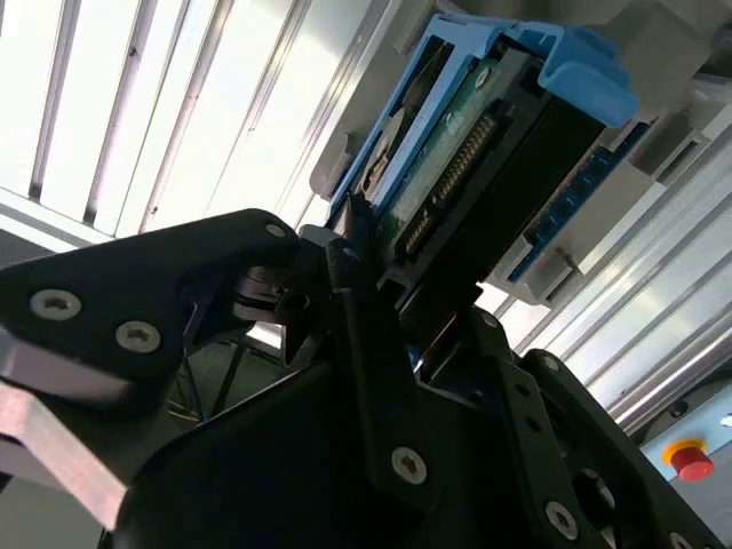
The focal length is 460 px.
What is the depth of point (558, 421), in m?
0.11
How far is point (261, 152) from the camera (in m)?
0.31
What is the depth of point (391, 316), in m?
0.10
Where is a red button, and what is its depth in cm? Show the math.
Pixel: (690, 462)
Edge pixels: (683, 449), (701, 478)
Size in pixels = √((701 - 683)² + (478 - 449)²) = 34 px
Actual size ≈ 2.7 cm
Depth = focal length × actual size / size in pixels = 460 × 2.7 / 34 = 36.5 cm
